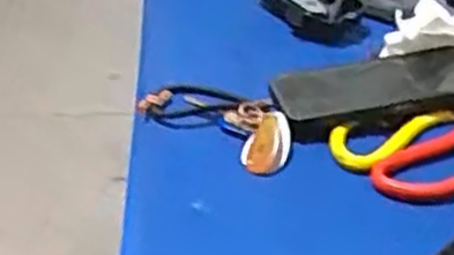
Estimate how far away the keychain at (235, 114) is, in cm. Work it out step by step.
Edge pixels: (149, 92), (285, 165)
Physical span: about 11.7 cm
Span in pixels = sqrt((285 - 149)^2 + (165 - 92)^2) = 154 px
Focal length: about 840 px
Depth = focal length * physical span / span in pixels = 840 * 11.7 / 154 = 63.8 cm
